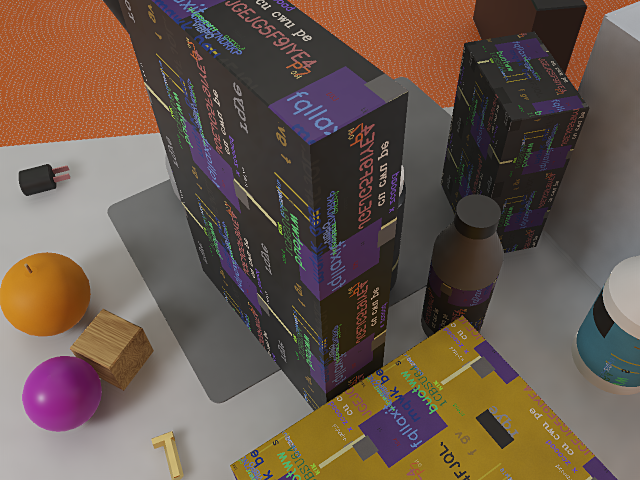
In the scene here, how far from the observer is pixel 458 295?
1.560ft

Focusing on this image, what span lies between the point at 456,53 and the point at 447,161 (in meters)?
1.799

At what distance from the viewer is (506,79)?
486mm

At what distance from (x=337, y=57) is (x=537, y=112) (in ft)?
0.748

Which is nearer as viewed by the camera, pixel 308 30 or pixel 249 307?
pixel 308 30

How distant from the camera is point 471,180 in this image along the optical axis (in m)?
0.560

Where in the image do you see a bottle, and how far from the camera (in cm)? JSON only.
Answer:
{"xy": [464, 266], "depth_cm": 45.3}

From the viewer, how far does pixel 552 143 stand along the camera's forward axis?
48.7 centimetres

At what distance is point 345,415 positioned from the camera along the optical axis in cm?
44.2

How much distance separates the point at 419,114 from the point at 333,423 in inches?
15.66

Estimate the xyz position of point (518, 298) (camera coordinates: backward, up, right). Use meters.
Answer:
(-0.567, -0.052, 0.176)

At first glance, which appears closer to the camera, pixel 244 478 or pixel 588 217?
pixel 244 478

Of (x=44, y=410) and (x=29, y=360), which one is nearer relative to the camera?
(x=44, y=410)

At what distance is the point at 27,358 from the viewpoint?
0.547 m

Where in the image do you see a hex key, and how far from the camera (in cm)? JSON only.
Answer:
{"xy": [170, 453], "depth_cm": 48.5}

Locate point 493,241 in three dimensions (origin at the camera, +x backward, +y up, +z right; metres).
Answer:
(-0.448, -0.001, 0.122)

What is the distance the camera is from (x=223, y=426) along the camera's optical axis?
0.504 m

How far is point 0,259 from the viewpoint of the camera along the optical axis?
0.614 meters

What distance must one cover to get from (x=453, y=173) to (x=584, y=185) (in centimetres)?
11.9
